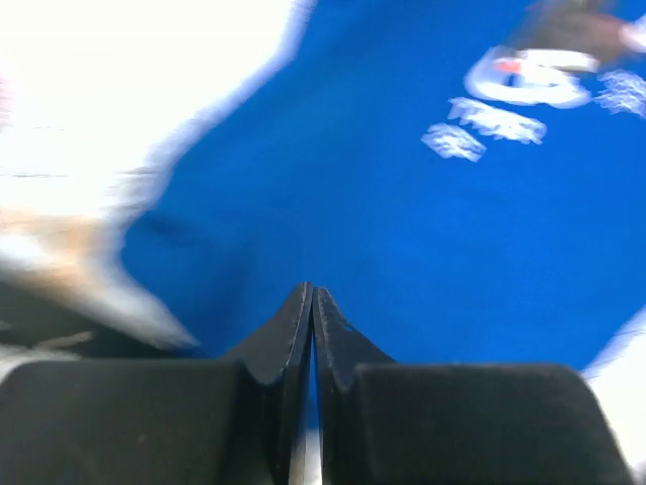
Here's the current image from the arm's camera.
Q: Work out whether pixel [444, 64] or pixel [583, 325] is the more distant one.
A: Pixel [583, 325]
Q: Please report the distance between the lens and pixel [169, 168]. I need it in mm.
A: Around 237 millimeters
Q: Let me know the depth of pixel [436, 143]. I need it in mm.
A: Around 242 millimeters
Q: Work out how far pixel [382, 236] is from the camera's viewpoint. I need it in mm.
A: Around 256 millimeters
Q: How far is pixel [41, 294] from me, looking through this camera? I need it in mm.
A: Around 253 millimeters
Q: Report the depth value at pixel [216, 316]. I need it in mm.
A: Around 264 millimeters
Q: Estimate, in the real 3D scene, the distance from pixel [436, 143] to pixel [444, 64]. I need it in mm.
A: Around 45 millimeters
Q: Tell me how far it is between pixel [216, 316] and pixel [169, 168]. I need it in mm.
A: Around 100 millimeters
